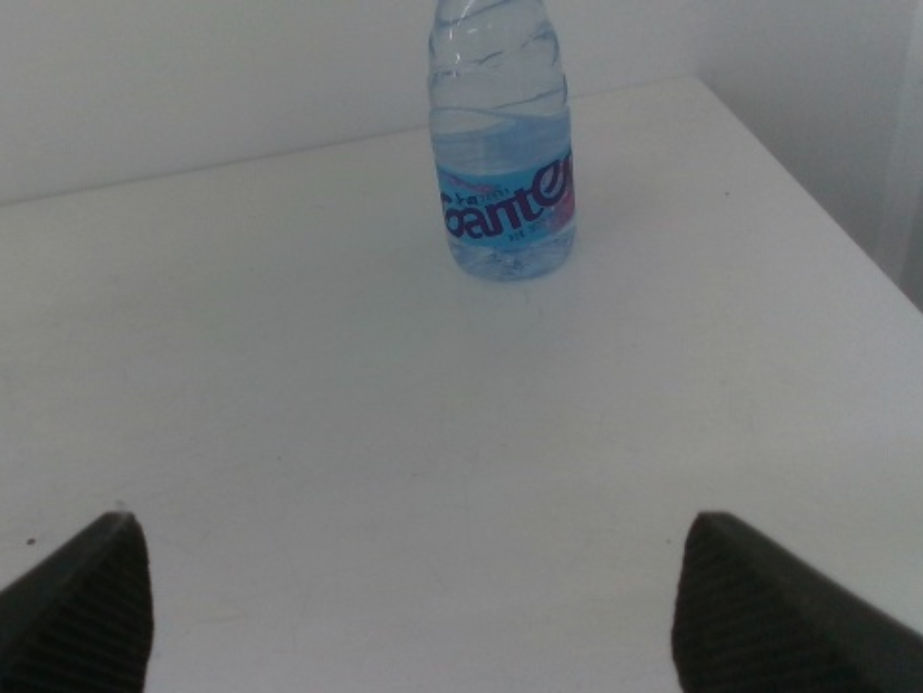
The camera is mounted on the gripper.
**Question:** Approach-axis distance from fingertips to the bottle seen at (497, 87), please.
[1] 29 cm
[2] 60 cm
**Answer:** [1] 29 cm

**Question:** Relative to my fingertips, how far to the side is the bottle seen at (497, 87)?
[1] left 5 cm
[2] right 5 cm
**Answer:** [2] right 5 cm

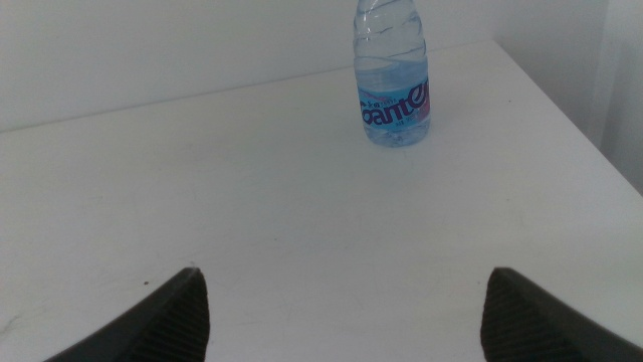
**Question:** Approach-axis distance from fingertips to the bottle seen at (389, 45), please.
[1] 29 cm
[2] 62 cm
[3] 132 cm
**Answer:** [1] 29 cm

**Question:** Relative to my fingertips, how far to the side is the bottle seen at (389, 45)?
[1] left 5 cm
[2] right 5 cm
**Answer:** [2] right 5 cm

